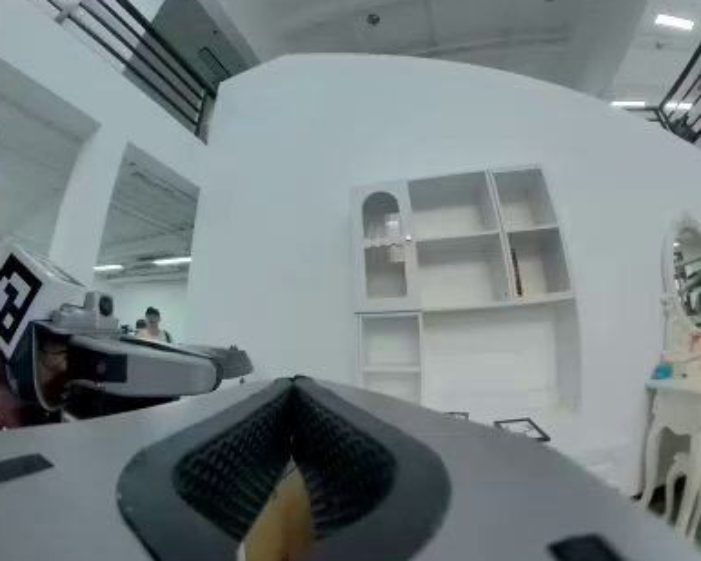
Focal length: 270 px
For this image, determine the depth of the point at (276, 11).
1) 2.2 feet
2) 8.2 feet
3) 4.3 feet
-> 2
Say the depth of the point at (378, 293).
1) 2.4 feet
2) 4.1 feet
-> 2
Which is more close to camera, the point at (347, 33) or the point at (167, 218)?
1) the point at (347, 33)
2) the point at (167, 218)
-> 2
Find the distance between the point at (482, 209) and the point at (347, 33).
1) 5.6 feet
2) 11.8 feet
-> 2
